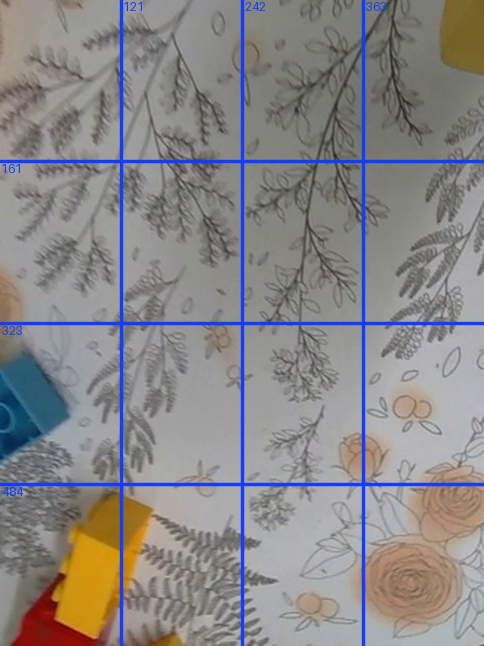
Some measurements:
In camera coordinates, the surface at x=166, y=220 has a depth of 21.4 cm.
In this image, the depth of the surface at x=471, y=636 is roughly 22.0 cm.
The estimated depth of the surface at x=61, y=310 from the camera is 23.3 cm.
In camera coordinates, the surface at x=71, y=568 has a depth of 22.2 cm.
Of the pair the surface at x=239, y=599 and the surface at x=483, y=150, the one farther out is the surface at x=239, y=599.
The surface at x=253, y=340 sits 21.6 cm from the camera.
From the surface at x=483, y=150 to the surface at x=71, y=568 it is 21.1 cm.
